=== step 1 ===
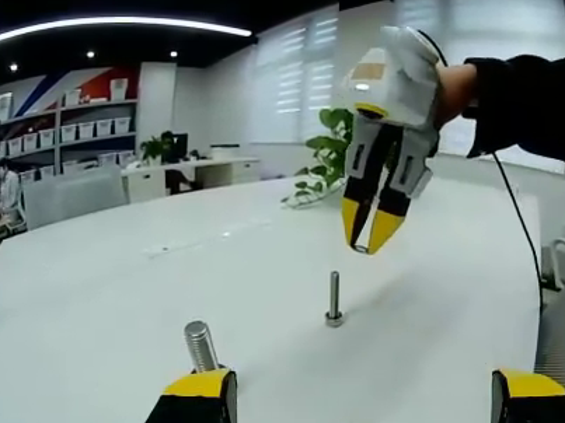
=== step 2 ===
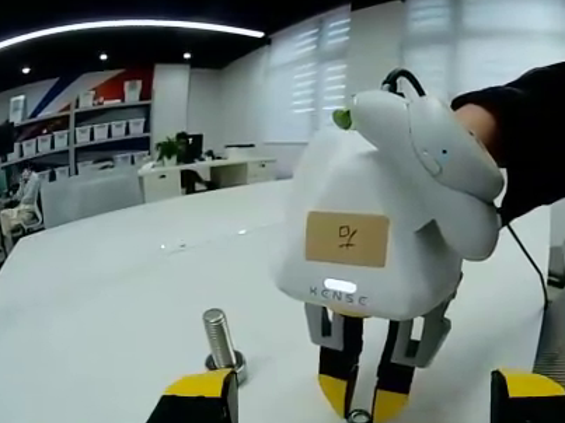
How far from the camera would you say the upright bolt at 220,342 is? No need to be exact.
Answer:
~22 cm
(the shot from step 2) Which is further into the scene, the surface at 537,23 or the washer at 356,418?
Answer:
The surface at 537,23
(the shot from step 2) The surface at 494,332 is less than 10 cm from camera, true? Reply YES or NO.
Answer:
NO
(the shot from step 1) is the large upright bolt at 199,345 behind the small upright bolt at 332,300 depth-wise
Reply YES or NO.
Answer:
NO
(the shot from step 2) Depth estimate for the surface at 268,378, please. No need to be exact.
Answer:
~23 cm
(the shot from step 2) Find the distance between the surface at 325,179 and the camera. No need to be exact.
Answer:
~9 cm
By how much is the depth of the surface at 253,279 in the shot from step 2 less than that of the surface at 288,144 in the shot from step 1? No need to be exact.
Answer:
321 cm
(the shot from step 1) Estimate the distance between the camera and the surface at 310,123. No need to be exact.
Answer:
~337 cm
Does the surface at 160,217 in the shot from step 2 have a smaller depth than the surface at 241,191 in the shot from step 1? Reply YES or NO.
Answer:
YES
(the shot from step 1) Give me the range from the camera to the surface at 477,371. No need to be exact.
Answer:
~20 cm
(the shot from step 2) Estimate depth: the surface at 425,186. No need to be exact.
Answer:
~7 cm
